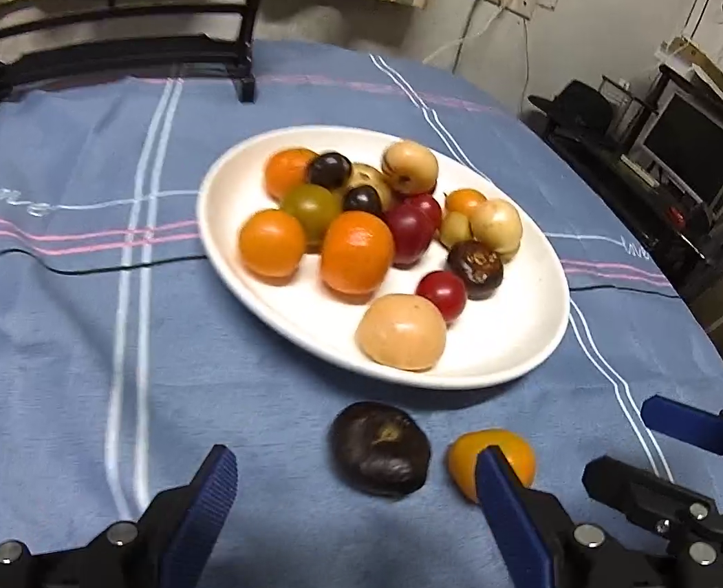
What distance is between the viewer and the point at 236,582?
130 millimetres

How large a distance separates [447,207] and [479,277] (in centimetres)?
8.0

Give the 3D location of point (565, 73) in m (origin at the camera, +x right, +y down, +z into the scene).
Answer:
(0.715, -0.800, 1.230)

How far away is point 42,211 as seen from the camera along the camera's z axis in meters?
0.240

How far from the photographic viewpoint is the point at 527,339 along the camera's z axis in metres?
0.250

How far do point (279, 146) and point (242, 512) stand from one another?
0.260 meters

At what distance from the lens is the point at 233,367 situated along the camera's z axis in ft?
0.663

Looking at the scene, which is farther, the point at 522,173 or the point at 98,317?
the point at 522,173

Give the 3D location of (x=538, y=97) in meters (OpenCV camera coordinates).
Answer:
(0.582, -0.663, 1.208)

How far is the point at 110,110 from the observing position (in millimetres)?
349

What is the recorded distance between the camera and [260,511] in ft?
0.504

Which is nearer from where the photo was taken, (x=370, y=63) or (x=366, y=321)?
(x=366, y=321)

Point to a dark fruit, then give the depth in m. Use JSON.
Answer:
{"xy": [380, 447], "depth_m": 0.169}

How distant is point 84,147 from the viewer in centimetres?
29.5

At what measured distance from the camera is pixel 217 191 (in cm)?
25.2

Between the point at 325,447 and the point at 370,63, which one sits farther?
the point at 370,63

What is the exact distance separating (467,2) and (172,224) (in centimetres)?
120.7

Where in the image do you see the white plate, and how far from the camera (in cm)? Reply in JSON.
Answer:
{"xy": [534, 344], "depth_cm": 23.8}

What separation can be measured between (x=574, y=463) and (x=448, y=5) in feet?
4.101

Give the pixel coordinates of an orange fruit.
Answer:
(517, 455)
